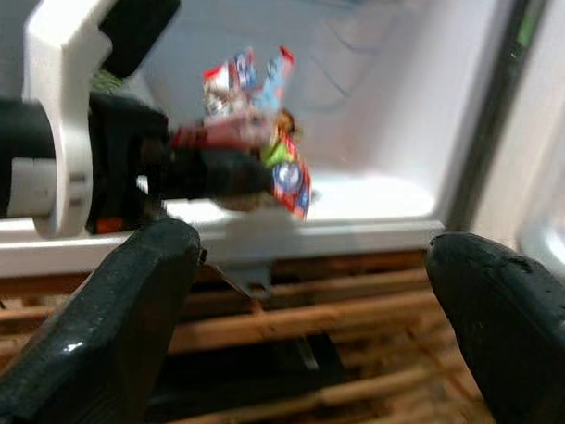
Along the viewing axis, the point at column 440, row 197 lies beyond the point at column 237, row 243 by 7.0 centimeters.
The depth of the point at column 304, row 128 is 46.1 centimeters.
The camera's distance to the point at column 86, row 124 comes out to 14.0 centimeters.
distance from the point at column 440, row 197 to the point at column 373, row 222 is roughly 7.7 centimeters
